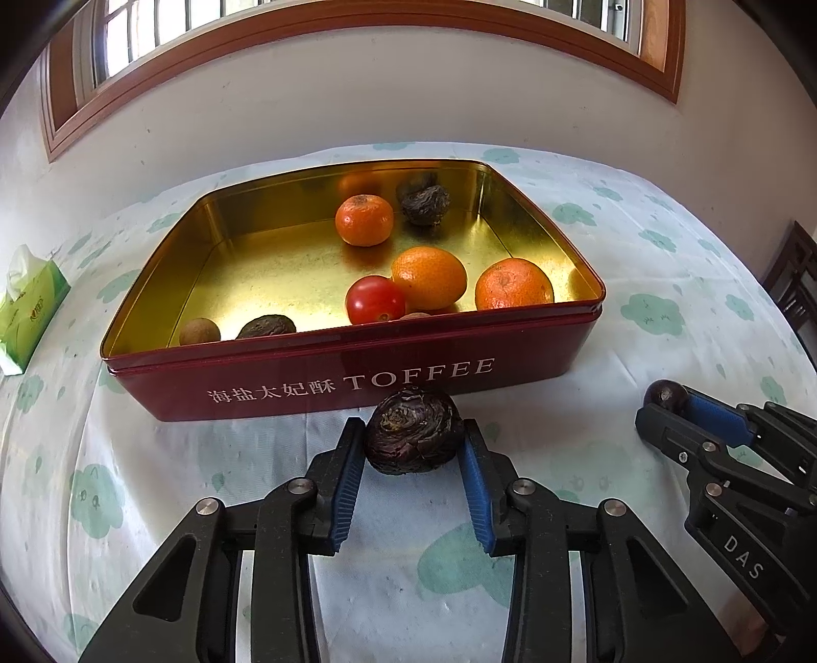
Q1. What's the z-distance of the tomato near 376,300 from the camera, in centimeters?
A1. 14.4

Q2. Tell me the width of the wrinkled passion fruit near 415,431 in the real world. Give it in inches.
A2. 1.4

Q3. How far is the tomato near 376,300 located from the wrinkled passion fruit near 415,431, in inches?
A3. 2.6

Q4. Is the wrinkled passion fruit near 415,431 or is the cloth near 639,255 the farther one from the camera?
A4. cloth

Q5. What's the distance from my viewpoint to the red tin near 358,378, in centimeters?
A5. 11.8

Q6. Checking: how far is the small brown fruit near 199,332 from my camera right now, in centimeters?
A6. 13.7

